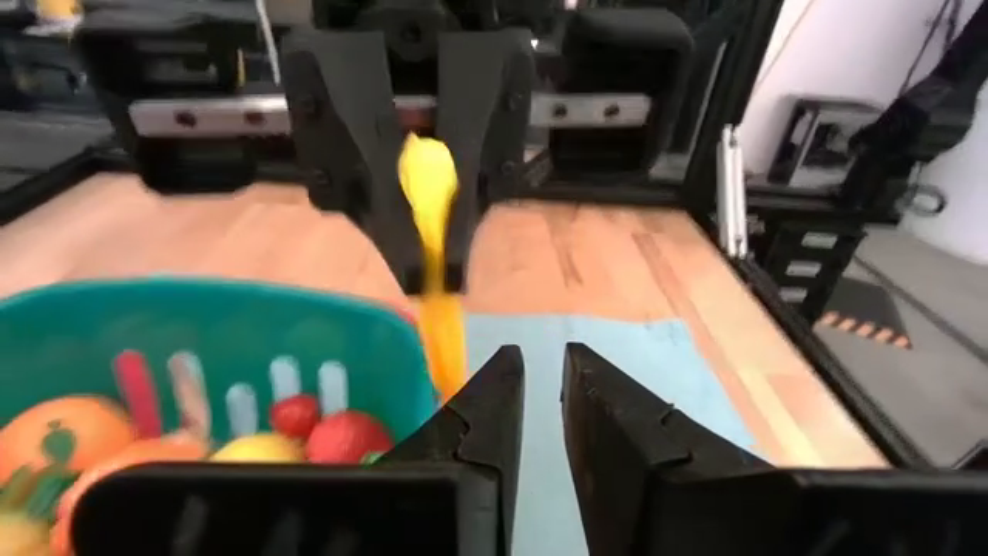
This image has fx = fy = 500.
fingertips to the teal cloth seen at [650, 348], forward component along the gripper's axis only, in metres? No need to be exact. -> ~0.26 metres.
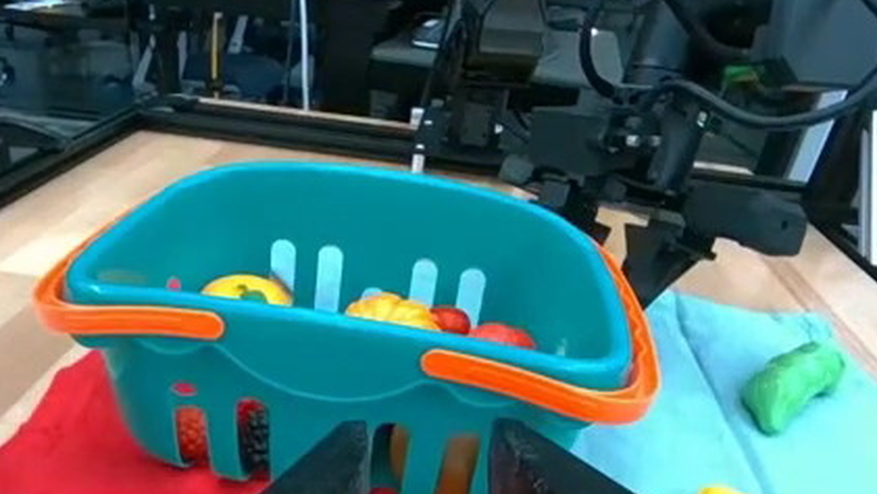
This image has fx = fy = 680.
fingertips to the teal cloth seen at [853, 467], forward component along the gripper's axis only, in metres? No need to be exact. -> ~0.21 metres.
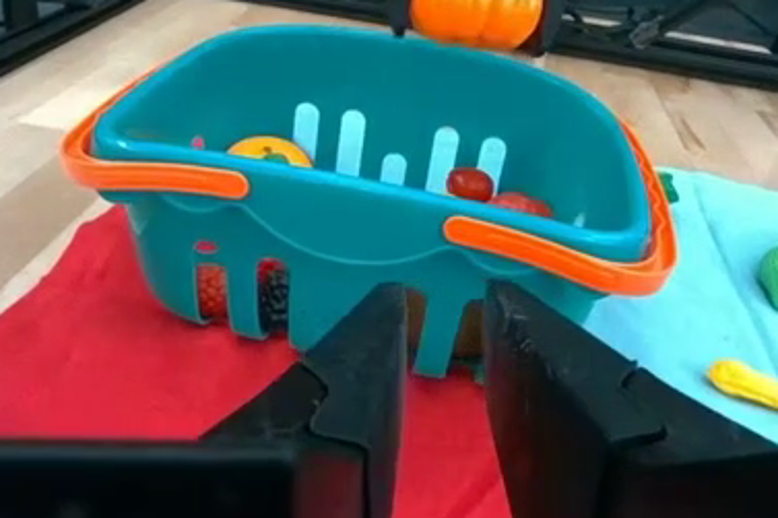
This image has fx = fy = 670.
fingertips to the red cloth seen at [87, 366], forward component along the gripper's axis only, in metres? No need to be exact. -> ~0.14 metres.
